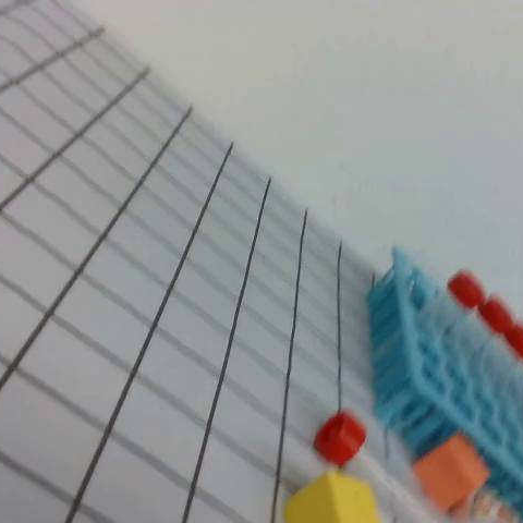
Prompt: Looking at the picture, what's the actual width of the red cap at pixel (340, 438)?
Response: 3.0 centimeters

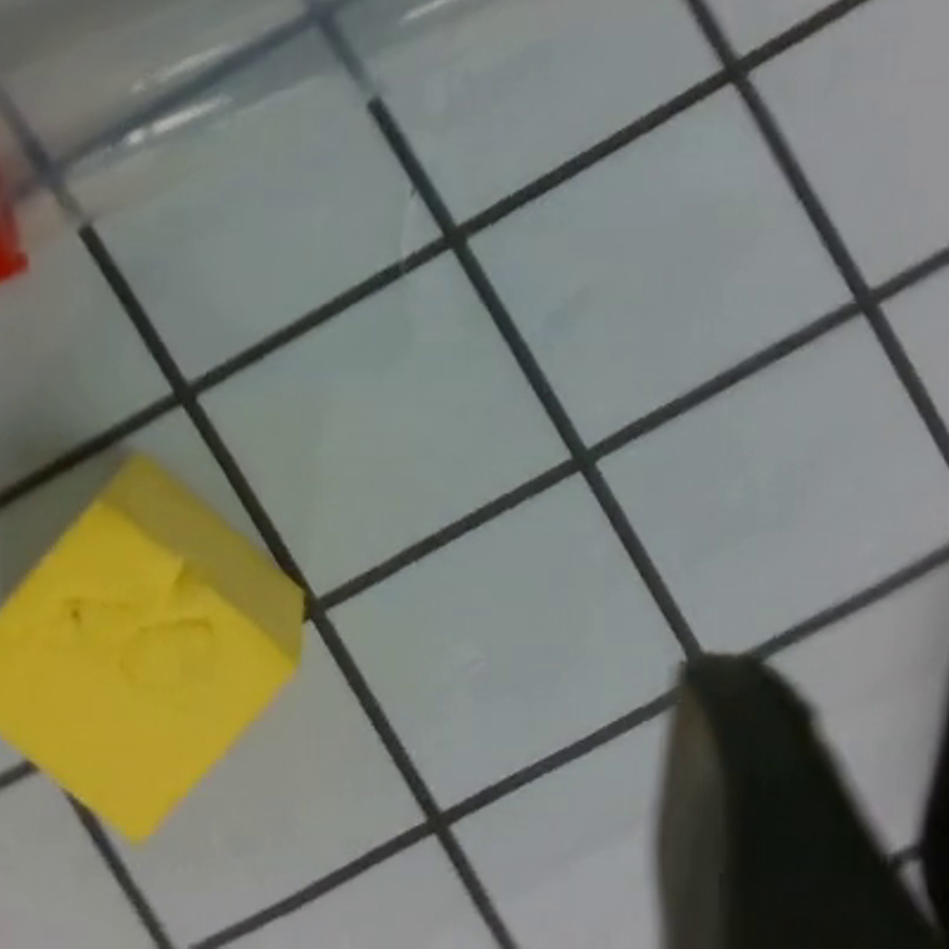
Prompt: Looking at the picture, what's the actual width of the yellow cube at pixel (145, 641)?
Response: 3.5 centimeters

